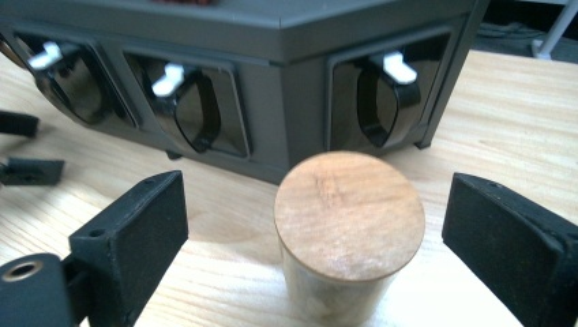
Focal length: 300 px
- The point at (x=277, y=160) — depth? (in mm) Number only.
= 220
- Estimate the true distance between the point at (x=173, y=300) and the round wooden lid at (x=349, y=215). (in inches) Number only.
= 5.5
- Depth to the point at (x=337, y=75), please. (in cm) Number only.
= 17.0
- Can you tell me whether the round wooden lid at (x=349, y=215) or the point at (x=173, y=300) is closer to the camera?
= round wooden lid at (x=349, y=215)
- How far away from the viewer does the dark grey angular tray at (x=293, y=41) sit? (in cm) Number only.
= 14.8
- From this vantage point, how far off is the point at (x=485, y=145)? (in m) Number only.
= 0.273
